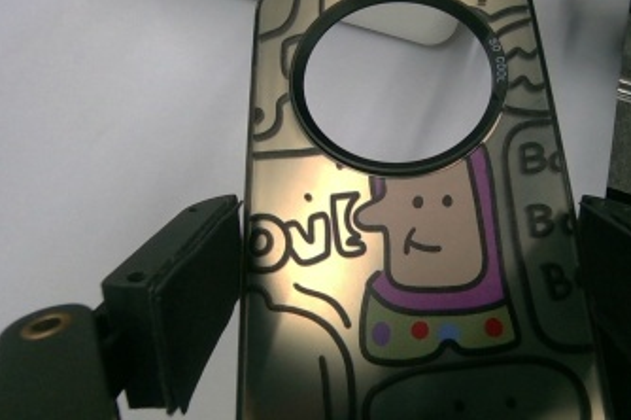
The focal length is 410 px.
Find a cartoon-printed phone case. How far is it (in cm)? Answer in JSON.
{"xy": [414, 313], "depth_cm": 8.2}
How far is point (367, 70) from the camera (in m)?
0.27
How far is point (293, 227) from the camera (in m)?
0.09
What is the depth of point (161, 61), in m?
0.27
